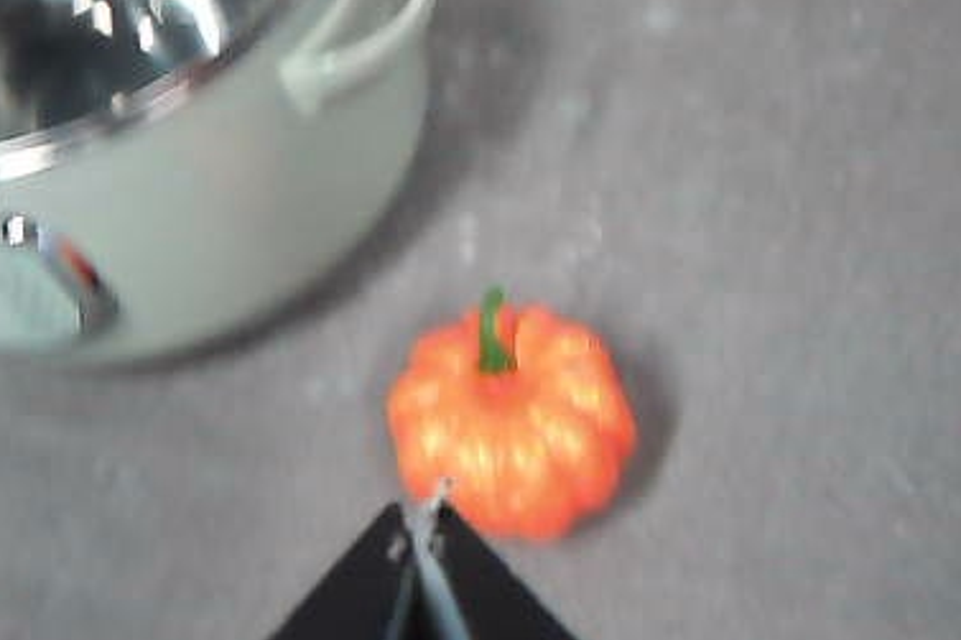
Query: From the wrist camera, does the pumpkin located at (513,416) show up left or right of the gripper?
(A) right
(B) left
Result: (A)
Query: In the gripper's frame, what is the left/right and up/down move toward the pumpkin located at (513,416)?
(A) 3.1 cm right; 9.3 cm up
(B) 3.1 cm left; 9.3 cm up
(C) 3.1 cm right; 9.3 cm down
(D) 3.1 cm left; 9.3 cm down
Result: (C)
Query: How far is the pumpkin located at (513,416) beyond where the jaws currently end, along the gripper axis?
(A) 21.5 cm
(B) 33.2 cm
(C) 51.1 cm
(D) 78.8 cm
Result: (A)
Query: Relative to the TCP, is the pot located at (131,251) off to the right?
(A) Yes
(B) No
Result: (B)
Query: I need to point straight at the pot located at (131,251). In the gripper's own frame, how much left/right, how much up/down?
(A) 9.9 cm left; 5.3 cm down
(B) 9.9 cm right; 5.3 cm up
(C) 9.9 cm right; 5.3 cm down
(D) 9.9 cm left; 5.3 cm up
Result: (A)
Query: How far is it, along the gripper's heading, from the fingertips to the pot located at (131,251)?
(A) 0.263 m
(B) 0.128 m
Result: (A)
